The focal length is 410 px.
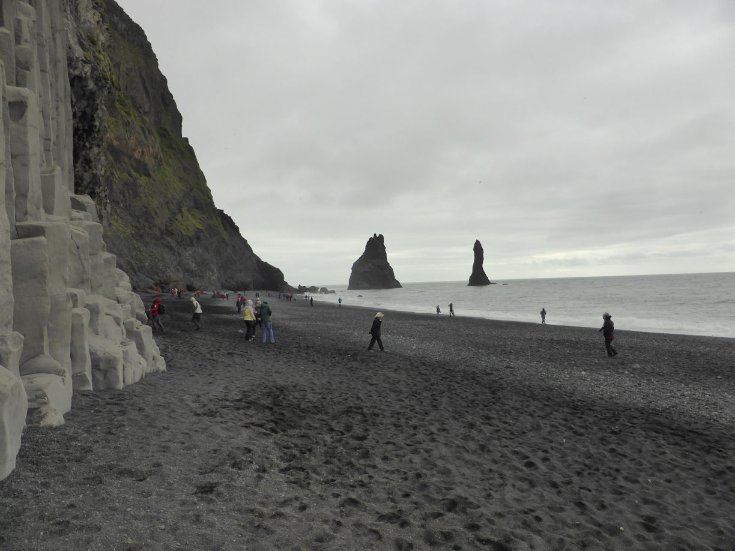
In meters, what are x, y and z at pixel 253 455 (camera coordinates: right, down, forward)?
(-1.99, 3.12, 7.07)

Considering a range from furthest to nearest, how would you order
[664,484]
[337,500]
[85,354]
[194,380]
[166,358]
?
[166,358] → [194,380] → [85,354] → [664,484] → [337,500]

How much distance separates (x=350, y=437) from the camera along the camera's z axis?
8625 millimetres

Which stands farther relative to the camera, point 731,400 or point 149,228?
point 149,228

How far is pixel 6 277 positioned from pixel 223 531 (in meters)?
5.20

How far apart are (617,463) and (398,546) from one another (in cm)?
547

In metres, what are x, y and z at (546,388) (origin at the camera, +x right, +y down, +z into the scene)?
(6.23, 3.91, 14.15)

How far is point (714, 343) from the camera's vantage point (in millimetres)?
25828

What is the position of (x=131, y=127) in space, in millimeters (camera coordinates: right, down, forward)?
(-39347, -24711, 68000)

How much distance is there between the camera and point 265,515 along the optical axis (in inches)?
209

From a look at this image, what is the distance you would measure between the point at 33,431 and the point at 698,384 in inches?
784

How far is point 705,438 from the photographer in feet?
31.5

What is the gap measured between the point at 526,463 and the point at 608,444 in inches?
100

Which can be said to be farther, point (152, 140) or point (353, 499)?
point (152, 140)

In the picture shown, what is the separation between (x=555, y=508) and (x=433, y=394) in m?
6.28

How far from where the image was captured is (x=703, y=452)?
873 cm

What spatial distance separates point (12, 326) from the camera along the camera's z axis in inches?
271

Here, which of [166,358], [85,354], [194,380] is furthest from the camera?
[166,358]

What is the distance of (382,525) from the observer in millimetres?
5473

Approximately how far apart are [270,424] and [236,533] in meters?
4.06

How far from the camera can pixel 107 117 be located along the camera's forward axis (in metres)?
62.5

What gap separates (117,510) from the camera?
4.82m

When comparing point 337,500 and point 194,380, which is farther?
point 194,380
